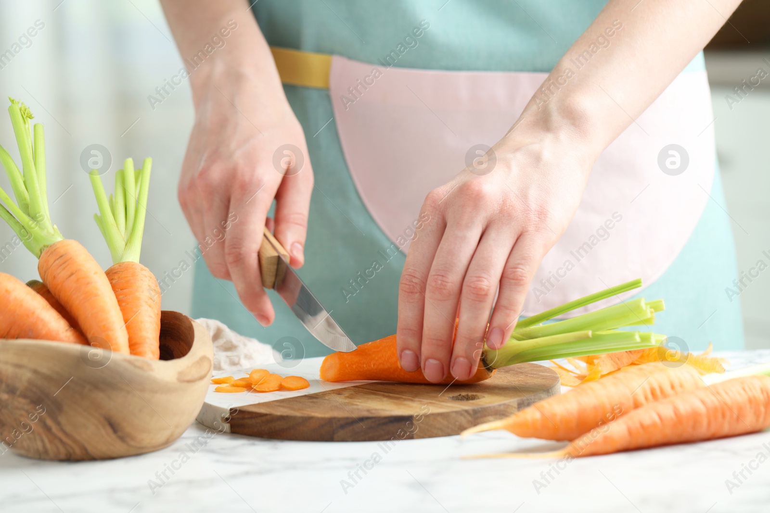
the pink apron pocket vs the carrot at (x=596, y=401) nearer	carrot
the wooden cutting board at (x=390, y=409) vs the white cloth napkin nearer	wooden cutting board
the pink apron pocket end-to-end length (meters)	0.30
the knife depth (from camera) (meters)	0.62
